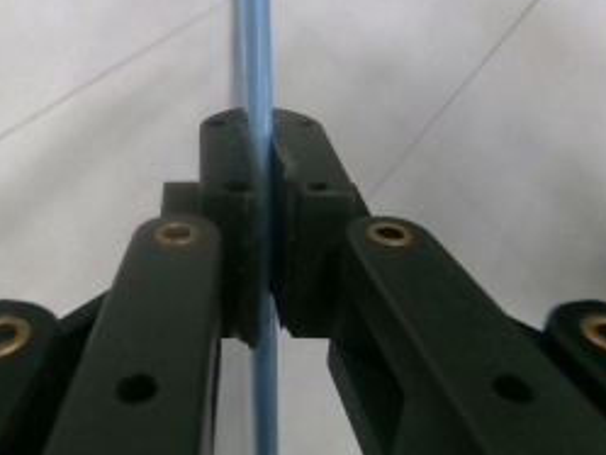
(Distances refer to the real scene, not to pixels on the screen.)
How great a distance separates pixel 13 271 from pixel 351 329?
9.1 cm

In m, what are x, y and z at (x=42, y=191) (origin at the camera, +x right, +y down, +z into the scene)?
(-0.072, -0.010, 0.137)

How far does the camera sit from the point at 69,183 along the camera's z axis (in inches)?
5.58

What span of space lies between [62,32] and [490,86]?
19.1 cm

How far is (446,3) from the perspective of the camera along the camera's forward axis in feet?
0.871

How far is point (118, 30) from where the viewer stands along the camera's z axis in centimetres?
16.8

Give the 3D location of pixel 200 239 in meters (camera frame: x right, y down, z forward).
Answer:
(-0.015, 0.002, 0.078)

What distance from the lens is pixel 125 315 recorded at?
0.201ft

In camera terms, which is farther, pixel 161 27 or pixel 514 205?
pixel 514 205

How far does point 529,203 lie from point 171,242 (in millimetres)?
199

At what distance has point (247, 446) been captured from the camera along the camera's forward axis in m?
0.142

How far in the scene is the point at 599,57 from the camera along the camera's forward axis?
317 millimetres

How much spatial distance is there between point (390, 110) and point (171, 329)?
176mm

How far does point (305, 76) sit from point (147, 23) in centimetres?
6.3

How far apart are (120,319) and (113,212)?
9.3 cm

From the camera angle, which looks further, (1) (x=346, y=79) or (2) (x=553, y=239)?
(2) (x=553, y=239)

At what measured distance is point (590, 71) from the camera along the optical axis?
306 mm

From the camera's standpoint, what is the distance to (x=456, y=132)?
0.766ft

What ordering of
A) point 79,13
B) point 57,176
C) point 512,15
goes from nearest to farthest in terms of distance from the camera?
1. point 57,176
2. point 79,13
3. point 512,15

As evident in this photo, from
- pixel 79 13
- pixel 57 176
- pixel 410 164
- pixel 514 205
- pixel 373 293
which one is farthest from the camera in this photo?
pixel 514 205

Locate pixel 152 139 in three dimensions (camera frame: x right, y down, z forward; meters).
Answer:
(-0.047, -0.027, 0.160)

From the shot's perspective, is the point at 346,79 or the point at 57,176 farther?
the point at 346,79

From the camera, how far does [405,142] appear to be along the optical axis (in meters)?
0.216
